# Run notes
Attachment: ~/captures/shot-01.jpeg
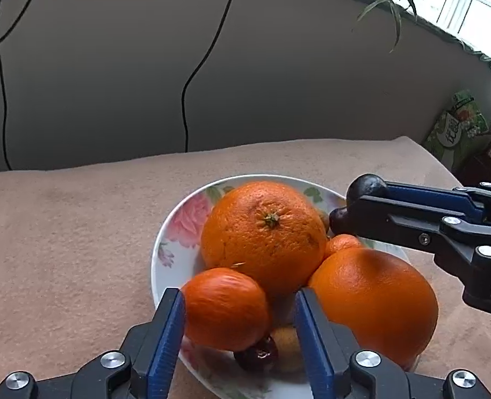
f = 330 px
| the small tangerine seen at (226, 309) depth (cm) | 12.7 |
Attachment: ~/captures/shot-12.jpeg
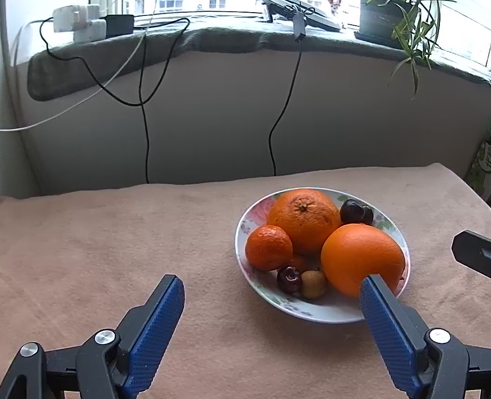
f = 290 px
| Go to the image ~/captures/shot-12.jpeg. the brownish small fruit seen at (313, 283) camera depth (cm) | 24.0 |
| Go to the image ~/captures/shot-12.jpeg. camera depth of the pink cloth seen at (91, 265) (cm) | 27.5 |
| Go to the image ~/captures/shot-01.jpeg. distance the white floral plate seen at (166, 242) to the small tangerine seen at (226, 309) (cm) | 7.1 |
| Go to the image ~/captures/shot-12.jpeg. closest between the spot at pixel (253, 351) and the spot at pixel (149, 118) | spot at pixel (253, 351) |
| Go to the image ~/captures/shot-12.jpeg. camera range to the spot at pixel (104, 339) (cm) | 7.2 |
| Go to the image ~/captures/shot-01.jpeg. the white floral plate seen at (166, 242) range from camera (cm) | 18.5 |
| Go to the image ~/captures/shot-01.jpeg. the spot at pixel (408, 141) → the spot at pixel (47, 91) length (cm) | 50.0 |
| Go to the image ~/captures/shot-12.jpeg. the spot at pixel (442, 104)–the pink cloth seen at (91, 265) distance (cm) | 76.8 |
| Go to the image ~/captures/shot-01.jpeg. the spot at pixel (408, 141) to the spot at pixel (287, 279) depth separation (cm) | 29.1 |
